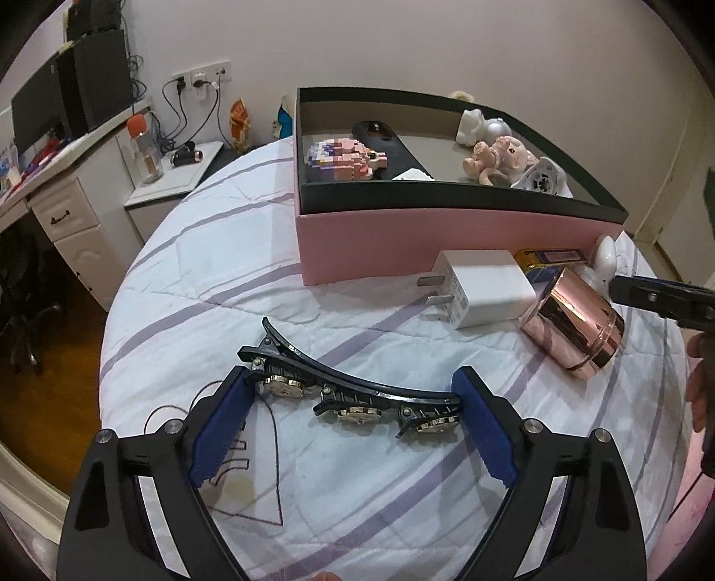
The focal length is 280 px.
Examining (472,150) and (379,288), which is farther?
(472,150)

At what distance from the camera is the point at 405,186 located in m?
0.11

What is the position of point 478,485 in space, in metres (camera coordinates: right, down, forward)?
(0.052, 0.079, 0.084)

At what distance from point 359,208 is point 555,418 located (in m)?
0.14

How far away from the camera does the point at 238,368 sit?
0.10 meters

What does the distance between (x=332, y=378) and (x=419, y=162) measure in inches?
8.72

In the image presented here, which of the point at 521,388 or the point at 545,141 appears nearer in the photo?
the point at 521,388

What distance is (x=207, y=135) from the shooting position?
2.869 ft

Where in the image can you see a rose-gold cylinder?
(576,326)

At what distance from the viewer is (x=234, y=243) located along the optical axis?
15.7cm

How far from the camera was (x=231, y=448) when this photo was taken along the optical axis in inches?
3.51

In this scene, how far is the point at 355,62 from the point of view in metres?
0.75

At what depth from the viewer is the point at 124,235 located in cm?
68.0

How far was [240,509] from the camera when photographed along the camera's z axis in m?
0.07

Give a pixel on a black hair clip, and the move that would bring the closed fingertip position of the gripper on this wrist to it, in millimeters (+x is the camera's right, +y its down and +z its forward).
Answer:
(357, 393), offset (3, 2, -33)

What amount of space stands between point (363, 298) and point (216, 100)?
3.604ft

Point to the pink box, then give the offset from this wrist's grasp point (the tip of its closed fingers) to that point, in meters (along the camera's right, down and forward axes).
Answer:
(402, 241), offset (0.025, -0.060, 0.001)

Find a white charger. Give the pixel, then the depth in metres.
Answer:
(478, 288), 0.124 metres

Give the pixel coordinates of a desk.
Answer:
(67, 196)

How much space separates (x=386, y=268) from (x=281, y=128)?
89.9 cm

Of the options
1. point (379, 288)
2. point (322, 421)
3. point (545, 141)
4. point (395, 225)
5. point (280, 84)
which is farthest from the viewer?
point (280, 84)

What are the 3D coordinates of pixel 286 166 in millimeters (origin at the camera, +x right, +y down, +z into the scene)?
(-57, -113, 222)
